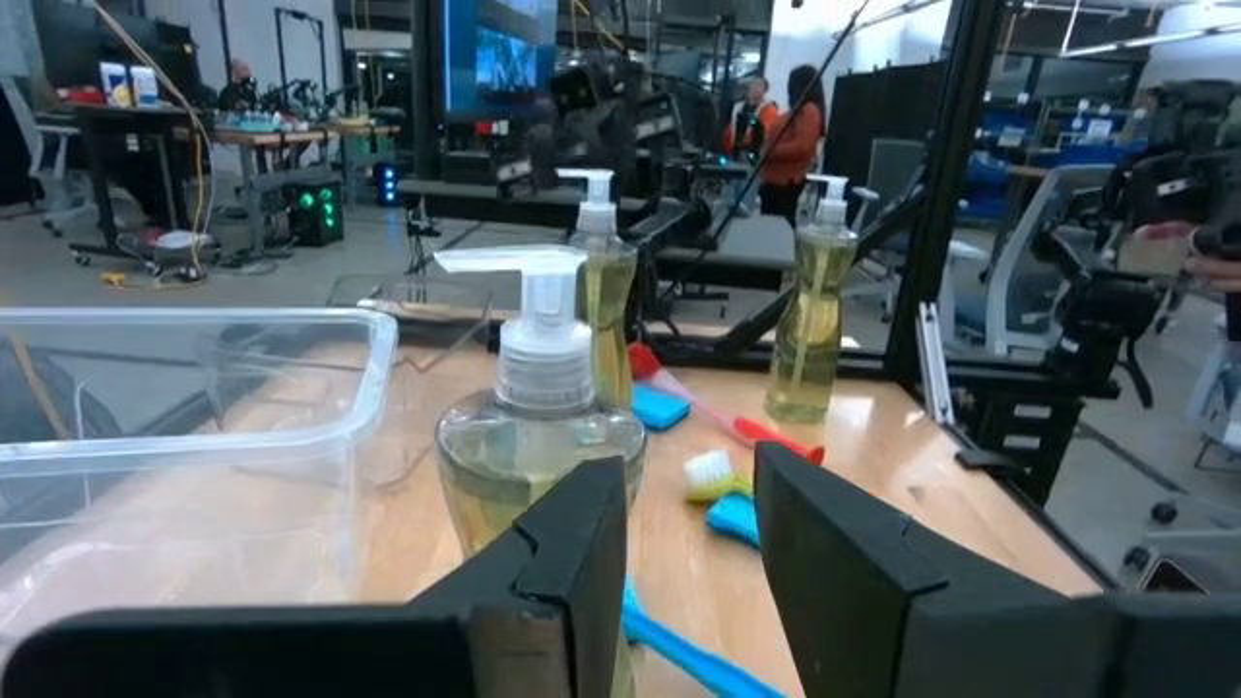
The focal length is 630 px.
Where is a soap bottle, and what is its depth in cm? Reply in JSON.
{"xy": [807, 330], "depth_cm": 64.1}
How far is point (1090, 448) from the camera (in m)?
2.536
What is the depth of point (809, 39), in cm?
449.9
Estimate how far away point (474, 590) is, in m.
0.061
